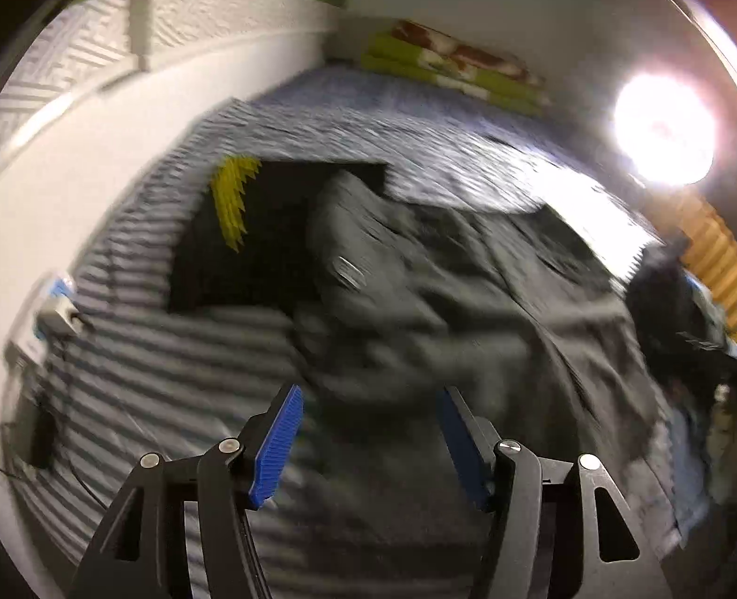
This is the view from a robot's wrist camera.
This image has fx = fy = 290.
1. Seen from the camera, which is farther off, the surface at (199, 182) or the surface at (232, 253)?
The surface at (199, 182)
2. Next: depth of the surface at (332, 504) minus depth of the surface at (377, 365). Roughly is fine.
Roughly -0.07 metres
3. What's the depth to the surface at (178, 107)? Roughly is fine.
Roughly 0.39 metres
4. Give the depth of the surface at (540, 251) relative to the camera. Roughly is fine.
Roughly 0.35 metres
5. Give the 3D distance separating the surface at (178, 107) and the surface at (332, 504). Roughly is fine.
Roughly 0.68 metres
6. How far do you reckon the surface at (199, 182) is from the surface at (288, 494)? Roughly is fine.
Roughly 0.41 metres
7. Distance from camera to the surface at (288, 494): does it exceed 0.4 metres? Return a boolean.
False
